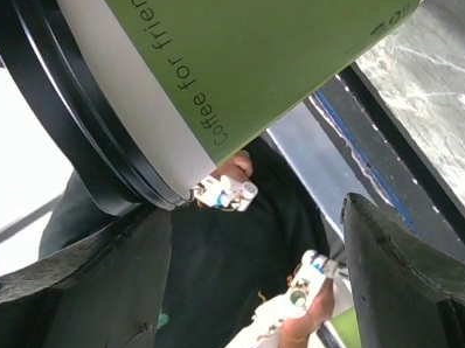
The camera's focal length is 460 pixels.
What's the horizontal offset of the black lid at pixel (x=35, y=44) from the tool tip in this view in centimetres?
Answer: Left by 4.8 cm.
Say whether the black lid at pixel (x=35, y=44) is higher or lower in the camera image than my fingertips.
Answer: Higher.
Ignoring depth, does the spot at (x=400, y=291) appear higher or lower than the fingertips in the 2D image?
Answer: Lower.
